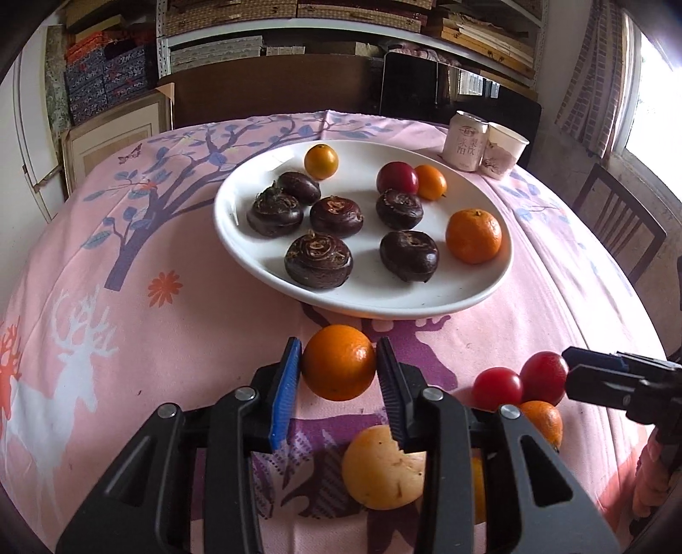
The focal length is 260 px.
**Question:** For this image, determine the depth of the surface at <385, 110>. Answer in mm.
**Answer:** around 905 mm

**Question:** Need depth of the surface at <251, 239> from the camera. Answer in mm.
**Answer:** around 188 mm

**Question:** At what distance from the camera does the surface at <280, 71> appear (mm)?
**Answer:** around 773 mm

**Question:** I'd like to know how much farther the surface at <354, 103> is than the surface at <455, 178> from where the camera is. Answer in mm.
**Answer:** around 657 mm

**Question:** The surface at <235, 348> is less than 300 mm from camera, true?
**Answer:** yes

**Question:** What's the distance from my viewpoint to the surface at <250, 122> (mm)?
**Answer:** around 409 mm

